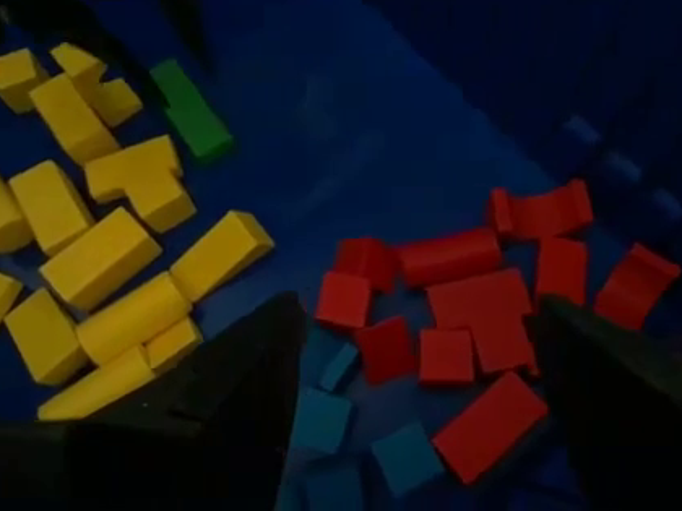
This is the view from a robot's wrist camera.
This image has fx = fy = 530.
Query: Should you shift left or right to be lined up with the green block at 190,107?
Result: left
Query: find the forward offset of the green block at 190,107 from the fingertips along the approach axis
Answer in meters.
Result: 0.288 m
